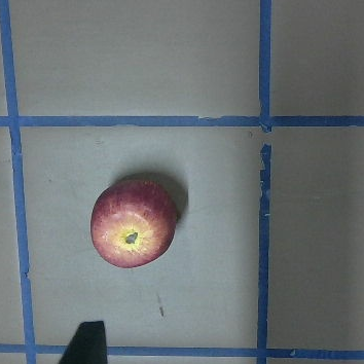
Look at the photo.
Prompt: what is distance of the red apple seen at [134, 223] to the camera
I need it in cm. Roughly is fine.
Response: around 40 cm

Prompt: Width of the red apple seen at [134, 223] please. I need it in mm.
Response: around 72 mm

